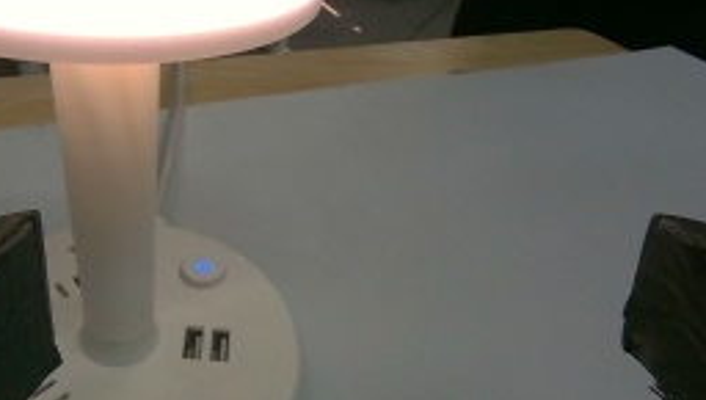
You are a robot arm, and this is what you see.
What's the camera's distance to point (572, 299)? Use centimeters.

29.0 centimetres.

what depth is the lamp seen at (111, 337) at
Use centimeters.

16.8 centimetres.

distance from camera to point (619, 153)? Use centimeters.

42.0 centimetres.

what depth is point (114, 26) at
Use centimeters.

9.3 centimetres.

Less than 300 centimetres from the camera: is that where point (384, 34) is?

Yes.

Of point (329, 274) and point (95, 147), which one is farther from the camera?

Point (329, 274).

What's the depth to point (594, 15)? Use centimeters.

105.3 centimetres.

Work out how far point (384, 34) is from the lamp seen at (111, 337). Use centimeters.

191.5 centimetres.

